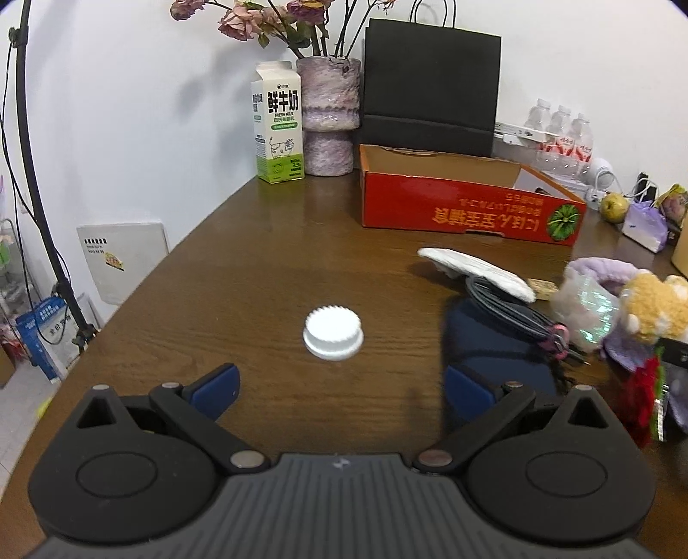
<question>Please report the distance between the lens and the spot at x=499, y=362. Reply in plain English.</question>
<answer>It's about 17.5 cm away.</answer>
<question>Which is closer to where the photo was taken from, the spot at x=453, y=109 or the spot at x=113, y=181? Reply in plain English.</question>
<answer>Looks like the spot at x=453, y=109.</answer>
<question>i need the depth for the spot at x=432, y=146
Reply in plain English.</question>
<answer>Looks like 54.6 cm.</answer>
